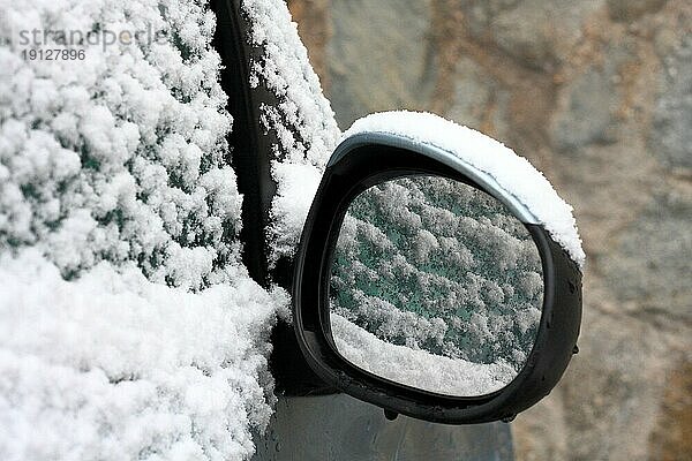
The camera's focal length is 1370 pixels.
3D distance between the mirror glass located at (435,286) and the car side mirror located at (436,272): 10mm.
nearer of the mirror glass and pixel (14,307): Pixel (14,307).
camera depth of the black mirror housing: 991mm.
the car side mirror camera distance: 995mm.
